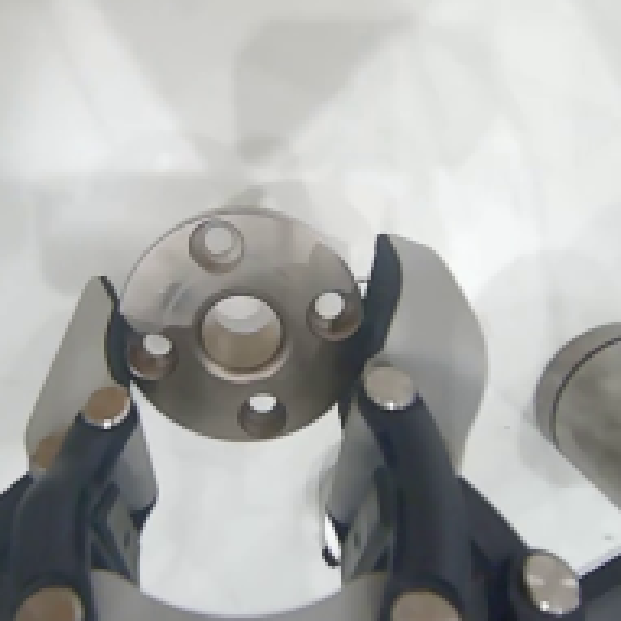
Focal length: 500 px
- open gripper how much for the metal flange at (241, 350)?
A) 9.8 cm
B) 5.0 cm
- B
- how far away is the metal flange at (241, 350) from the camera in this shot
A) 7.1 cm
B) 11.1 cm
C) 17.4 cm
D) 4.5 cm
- B
